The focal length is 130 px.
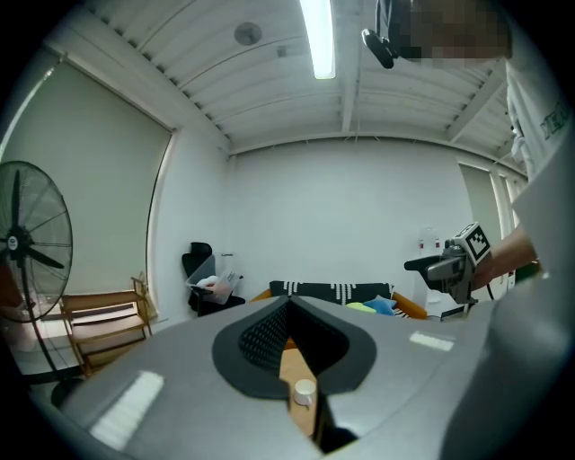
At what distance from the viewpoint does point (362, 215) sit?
157.7 centimetres

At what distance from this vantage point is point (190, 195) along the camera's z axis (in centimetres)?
144.5

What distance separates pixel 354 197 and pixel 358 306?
1.283 m

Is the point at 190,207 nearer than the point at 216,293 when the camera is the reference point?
No

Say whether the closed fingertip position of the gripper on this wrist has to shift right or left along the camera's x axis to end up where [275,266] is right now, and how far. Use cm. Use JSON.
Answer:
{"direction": "left", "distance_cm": 19.6}

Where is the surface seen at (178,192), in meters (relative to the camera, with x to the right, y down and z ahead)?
(-1.277, -0.455, 1.273)

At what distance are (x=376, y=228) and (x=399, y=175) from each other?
0.863m

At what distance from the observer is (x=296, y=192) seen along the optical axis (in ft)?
5.942

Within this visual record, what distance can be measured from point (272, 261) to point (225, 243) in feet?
2.731

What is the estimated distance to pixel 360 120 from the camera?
1494 mm

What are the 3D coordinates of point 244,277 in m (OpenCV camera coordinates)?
(-0.646, 0.653, 1.860)

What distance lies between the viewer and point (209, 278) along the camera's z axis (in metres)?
1.244

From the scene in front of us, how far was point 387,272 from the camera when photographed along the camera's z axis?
1.421 metres

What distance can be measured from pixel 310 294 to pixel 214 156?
240.3cm

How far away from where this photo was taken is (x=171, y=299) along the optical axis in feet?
3.605

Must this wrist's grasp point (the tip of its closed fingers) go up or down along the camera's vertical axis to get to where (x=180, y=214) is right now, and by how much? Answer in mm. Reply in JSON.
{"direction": "up", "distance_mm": 260}

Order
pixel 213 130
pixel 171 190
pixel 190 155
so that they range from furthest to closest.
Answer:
pixel 213 130 > pixel 190 155 > pixel 171 190

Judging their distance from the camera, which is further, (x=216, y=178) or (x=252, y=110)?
(x=216, y=178)

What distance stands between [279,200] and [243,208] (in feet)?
1.939

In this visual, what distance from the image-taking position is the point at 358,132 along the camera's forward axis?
1518mm

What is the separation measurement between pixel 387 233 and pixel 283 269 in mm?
1407

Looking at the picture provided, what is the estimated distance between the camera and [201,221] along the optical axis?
63.44 inches

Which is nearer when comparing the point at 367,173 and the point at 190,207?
the point at 190,207

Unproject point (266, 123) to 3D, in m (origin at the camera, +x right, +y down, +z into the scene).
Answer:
(-0.338, -1.597, 1.664)

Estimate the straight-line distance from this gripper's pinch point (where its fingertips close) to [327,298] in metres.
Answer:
1.608

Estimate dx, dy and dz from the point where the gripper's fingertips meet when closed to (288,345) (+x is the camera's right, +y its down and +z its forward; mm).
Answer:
(-13, 907, 843)

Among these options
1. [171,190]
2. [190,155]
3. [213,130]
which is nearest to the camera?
[171,190]
